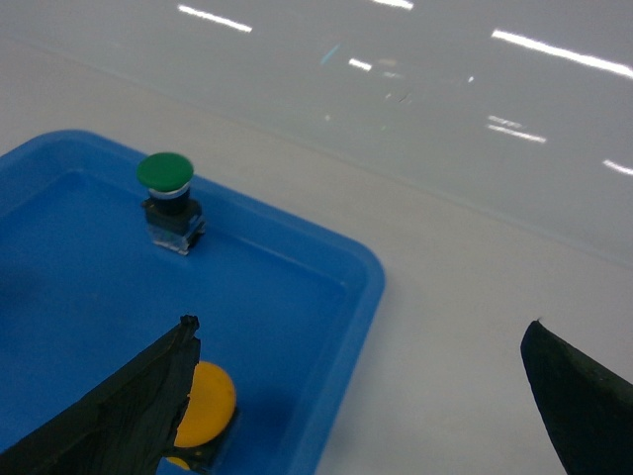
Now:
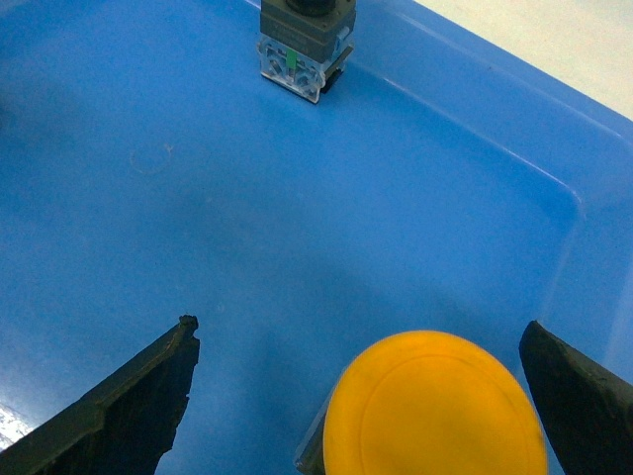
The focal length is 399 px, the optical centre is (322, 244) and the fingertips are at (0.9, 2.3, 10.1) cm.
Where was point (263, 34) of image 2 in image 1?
[149, 224]
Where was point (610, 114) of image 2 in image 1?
[342, 238]
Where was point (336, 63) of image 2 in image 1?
[195, 232]
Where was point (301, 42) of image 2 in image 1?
[169, 227]
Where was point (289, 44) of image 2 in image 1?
[164, 228]
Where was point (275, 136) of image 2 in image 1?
[161, 277]
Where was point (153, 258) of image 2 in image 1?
[93, 363]
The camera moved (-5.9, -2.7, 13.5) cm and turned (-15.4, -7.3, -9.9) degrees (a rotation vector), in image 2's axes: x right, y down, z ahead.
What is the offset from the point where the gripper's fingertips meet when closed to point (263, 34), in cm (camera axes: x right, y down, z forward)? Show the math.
Same point in image 1: (149, 224)
Lens distortion: small
With the camera's turn undone = (149, 224) rotated by (15.4, 7.3, 9.9) degrees = (214, 90)
Shift in y = 90 - 34 = 56 px
Pixels from centre = 90 - 244 = -154 px
Depth = (focal length * move down - pixels from centre * move ahead) / shift = (399 * (-2.7) - (-154) * 13.5) / 56 = (-1077.3 - (-2079)) / 56 = 1001.7 / 56 = 17.9 cm
Right of the camera = (x - centre x) * depth / focal length = (263 - 322) * 17.9 / 399 = -2.6 cm
Down from the camera = (y - centre y) * depth / focal length = (34 - 244) * 17.9 / 399 = -9.4 cm
From the fingertips = (right, down, depth) - fingertips = (-2.6, -9.4, 17.9) - (0.9, 2.3, 10.1) = (-3.5, -11.7, 7.8) cm
Between the fingers? no
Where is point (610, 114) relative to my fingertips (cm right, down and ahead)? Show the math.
Same point in image 1: (342, 238)
Lens distortion: small
With the camera's turn undone = (342, 238) rotated by (15.4, 7.3, 9.9) degrees = (406, 135)
Shift in x = 406 - 610 = -204 px
Pixels from centre = 406 - 322 = 84 px
Depth = (focal length * move right - pixels from centre * move ahead) / shift = (399 * (-5.9) - 84 * 13.5) / (-204) = (-2354.1 - 1134) / (-204) = -3488.1 / (-204) = 17.1 cm
Right of the camera ~ 12.5 cm
Down from the camera ~ -5.7 cm
From the fingertips = (right, down, depth) - fingertips = (12.5, -5.7, 17.1) - (0.9, 2.3, 10.1) = (11.6, -8.0, 7.0) cm
Between the fingers? no
